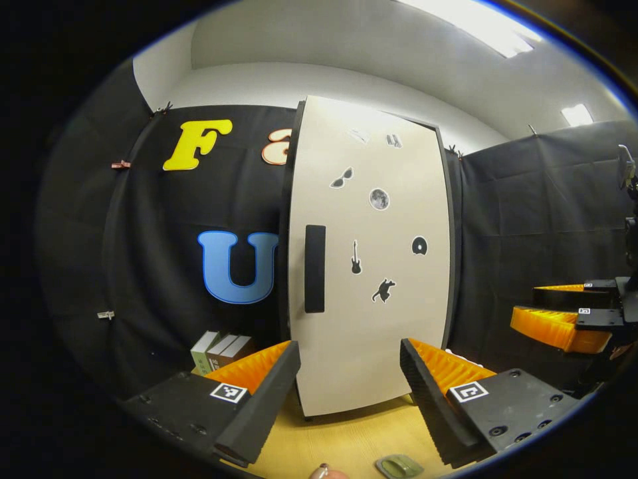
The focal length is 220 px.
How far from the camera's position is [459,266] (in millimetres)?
1003

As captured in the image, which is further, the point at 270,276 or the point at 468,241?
the point at 468,241

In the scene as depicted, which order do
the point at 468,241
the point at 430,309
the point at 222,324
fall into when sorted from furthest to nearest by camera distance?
the point at 468,241 → the point at 222,324 → the point at 430,309

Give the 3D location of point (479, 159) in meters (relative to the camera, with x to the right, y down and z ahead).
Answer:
(0.971, -0.576, 0.954)

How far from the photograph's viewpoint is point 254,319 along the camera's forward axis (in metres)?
0.76

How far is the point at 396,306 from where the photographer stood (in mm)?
381

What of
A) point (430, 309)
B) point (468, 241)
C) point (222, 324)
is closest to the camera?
point (430, 309)

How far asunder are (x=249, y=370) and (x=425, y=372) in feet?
0.34

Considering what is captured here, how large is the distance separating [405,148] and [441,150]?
12.1cm

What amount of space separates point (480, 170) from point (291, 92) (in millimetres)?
1271

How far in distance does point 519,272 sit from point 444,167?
772 millimetres

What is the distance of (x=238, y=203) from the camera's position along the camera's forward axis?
79.8 centimetres

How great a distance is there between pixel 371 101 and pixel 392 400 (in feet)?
5.76

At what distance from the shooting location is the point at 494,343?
666mm

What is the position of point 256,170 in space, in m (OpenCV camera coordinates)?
(-0.270, -0.327, 0.834)

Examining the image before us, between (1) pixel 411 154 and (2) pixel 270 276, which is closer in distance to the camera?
(1) pixel 411 154

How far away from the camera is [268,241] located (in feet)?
2.67

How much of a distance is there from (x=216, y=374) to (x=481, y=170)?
1.45 m

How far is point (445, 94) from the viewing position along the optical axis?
1.38m

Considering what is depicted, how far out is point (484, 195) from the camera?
0.92 metres

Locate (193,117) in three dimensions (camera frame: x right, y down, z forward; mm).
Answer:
(-659, -683, 761)

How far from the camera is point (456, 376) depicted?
0.07 metres

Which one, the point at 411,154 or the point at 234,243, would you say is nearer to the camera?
the point at 411,154
